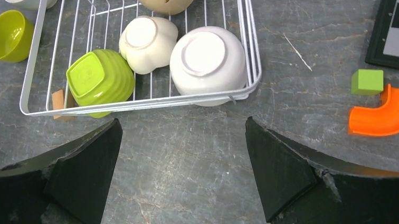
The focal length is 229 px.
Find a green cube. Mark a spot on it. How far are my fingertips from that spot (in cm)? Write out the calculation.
Where the fingertips would meet: pixel (182, 123), depth ≈ 15.0 cm
Green cube: pixel (367, 81), depth ≈ 26.4 cm
Ahead = object depth - fingertip depth = 26.4 - 15.0 = 11.4 cm
Right of the fingertips ≈ 21.5 cm
Down from the fingertips ≈ -3.6 cm
Distance = sqrt(ahead^2 + right^2 + down^2) = sqrt(11.4^2 + 21.5^2 + (-3.6)^2) = 24.6 cm
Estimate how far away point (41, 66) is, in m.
0.473
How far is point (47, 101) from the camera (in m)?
0.330
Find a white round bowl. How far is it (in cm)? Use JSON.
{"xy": [208, 63], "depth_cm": 27.6}
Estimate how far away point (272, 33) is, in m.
0.340
